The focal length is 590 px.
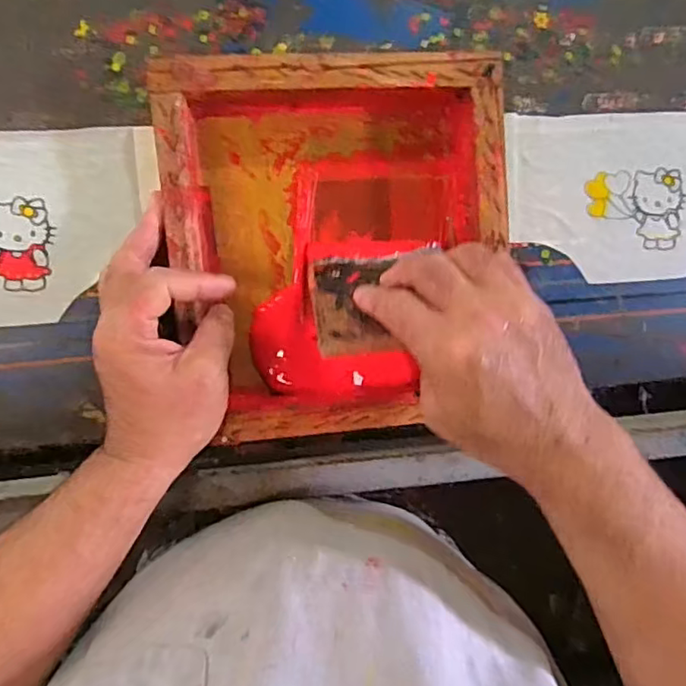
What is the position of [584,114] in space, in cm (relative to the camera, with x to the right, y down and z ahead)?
(18.9, -17.9, 46.6)

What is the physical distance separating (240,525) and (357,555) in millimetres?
97

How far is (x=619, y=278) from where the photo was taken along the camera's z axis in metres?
0.482

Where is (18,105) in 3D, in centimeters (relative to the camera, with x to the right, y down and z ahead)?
(-22.8, -16.7, 41.9)

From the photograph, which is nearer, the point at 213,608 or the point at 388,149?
the point at 213,608

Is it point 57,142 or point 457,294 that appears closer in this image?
point 457,294

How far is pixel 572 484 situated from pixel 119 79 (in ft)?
1.321

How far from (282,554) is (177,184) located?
0.249 meters

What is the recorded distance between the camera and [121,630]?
1.170 ft

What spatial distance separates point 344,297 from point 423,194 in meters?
0.119

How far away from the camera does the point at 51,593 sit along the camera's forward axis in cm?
34.0

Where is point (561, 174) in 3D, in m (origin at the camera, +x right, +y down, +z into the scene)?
(0.173, -0.133, 0.470)

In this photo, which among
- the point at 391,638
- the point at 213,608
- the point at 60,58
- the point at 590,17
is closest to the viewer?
the point at 391,638

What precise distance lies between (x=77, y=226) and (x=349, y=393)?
0.230m

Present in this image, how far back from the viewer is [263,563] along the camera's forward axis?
0.371m

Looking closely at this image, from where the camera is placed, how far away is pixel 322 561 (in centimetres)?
37.0

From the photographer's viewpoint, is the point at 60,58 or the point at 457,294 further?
the point at 60,58

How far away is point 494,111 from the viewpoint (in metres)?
0.415

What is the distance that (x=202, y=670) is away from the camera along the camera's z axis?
0.305 metres

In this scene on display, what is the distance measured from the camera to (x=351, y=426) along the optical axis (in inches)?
16.74

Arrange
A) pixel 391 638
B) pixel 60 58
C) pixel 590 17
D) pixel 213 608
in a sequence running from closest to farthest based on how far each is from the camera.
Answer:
pixel 391 638 → pixel 213 608 → pixel 60 58 → pixel 590 17

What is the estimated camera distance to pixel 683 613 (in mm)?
317
